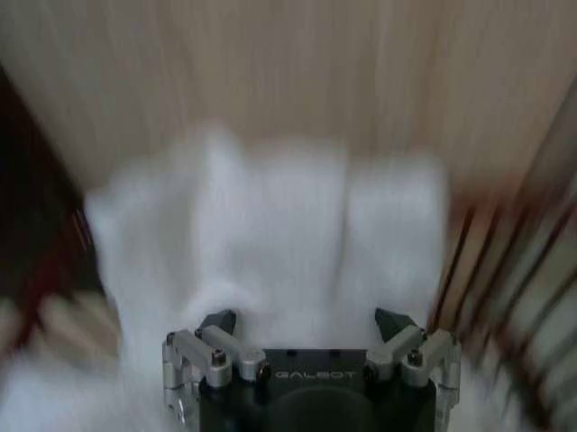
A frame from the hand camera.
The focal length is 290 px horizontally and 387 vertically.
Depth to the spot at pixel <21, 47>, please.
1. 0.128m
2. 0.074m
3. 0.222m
3
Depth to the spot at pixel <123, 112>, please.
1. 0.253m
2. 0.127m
1
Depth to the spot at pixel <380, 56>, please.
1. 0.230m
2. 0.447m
1
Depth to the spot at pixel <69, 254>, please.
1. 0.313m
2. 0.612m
1
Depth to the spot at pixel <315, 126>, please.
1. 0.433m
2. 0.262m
2
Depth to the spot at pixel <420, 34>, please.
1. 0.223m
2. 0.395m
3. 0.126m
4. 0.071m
1
